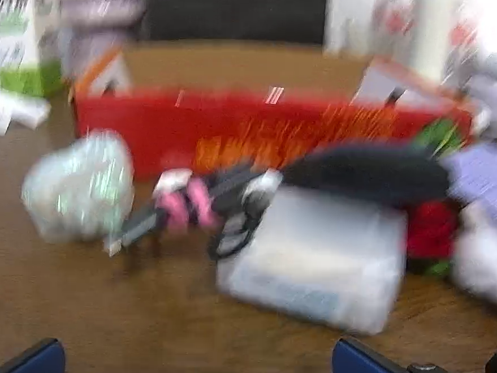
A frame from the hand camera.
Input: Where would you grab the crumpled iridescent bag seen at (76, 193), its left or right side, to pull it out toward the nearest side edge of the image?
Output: left
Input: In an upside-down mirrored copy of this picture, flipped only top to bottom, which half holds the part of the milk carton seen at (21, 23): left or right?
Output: left
